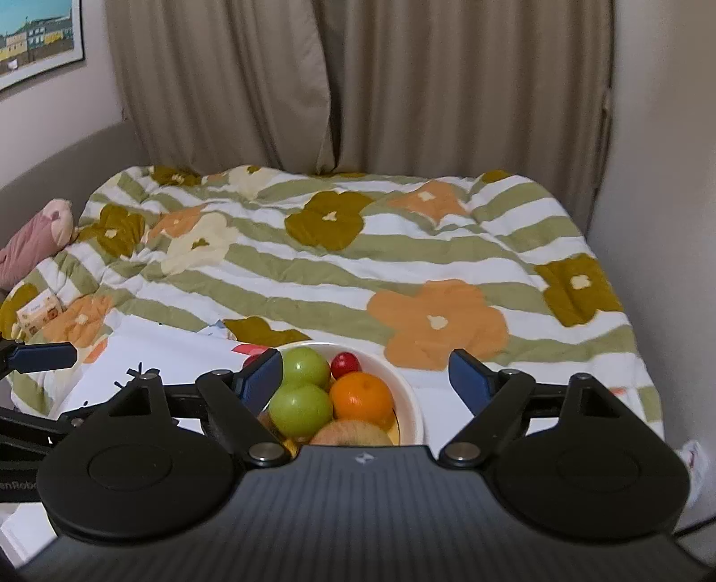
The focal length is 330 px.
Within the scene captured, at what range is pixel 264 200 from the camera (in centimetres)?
114.2

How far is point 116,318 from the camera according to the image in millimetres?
710

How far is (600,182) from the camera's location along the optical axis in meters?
1.014

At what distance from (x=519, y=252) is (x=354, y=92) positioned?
30.30 inches

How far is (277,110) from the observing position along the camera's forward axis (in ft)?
3.625

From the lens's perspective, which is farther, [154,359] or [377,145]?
[377,145]

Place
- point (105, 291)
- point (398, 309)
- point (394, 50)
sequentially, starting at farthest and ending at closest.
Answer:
point (394, 50)
point (105, 291)
point (398, 309)

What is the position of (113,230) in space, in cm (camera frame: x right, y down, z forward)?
(-88.7, -16.0, 94.4)

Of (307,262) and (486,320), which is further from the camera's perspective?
(307,262)

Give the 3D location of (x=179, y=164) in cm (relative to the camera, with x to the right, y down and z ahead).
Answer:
(-91.4, -55.3, 142.5)

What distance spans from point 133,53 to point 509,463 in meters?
1.864

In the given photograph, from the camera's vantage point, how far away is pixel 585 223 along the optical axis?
113.9cm

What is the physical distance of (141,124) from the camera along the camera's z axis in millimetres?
1296

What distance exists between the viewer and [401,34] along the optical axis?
3.039 feet

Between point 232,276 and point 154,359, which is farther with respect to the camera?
point 232,276

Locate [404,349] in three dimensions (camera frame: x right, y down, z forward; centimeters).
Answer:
(7.7, 13.6, 60.1)

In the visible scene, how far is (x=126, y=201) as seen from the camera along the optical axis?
1060mm

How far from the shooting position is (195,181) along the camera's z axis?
4.563 feet

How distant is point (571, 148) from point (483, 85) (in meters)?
0.423

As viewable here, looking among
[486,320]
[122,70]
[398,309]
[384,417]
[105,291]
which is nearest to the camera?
[384,417]

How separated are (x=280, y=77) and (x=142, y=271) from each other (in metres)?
0.799

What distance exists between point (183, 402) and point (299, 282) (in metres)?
0.715

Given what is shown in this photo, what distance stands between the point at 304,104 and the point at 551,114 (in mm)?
901
